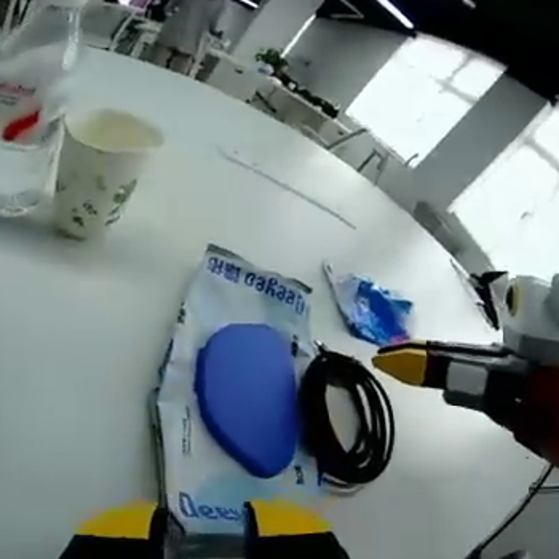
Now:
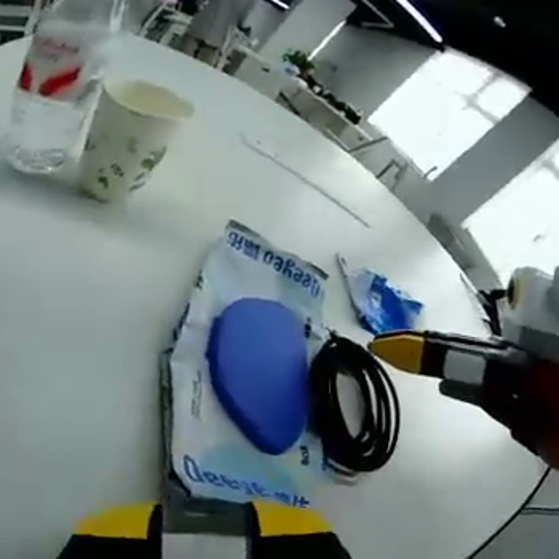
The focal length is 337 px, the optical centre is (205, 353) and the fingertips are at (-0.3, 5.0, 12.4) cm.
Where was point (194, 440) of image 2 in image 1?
[186, 476]
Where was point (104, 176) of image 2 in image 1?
[78, 216]
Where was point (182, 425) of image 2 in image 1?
[174, 464]
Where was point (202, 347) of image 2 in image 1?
[188, 381]
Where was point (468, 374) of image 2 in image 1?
[471, 384]
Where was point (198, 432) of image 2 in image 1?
[191, 468]
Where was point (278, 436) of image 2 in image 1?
[271, 460]
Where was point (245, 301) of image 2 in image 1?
[229, 327]
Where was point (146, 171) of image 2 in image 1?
[119, 205]
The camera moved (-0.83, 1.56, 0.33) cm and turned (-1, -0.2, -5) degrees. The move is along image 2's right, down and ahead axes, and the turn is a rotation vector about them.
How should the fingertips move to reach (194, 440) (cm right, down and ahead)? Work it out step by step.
In image 1: (186, 476)
Lens distortion: too large to triangulate
Depth ≈ 15.6 cm
Right of the camera = (x − centre x) × depth ÷ focal length = (194 − 205) × 15.6 ÷ 337 = -0.5 cm
Down from the camera = (y − centre y) × depth ÷ focal length = (440 − 353) × 15.6 ÷ 337 = 4.0 cm
Offset = (right, down, depth) − fingertips = (-0.5, 4.0, 15.6) − (-0.3, 5.0, 12.4) = (-0.2, -1.0, 3.2) cm
Between the fingers? no
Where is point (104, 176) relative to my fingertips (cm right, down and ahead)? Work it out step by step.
In image 1: (78, 216)
Lens distortion: too large to triangulate
Depth ≈ 19.9 cm
Right of the camera ≈ -6.8 cm
Down from the camera ≈ -12.0 cm
Offset = (right, down, depth) − fingertips = (-6.8, -12.0, 19.9) − (-0.3, 5.0, 12.4) = (-6.5, -17.0, 7.5) cm
Between the fingers? no
